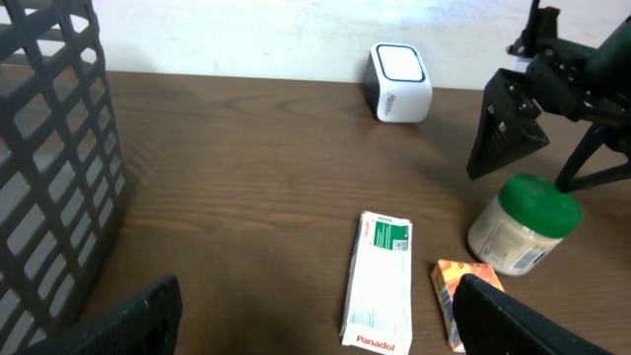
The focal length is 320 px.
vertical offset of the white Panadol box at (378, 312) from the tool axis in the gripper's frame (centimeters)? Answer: down: 13.7 centimeters
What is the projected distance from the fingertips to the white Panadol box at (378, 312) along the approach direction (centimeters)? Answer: 11.2 centimeters
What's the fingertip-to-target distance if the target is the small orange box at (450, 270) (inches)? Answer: 9.1 inches
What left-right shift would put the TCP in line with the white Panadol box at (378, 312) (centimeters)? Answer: right: 4.9 centimeters
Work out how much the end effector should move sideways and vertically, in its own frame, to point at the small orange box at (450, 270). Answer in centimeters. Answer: right: 11.9 centimeters; down: 12.8 centimeters
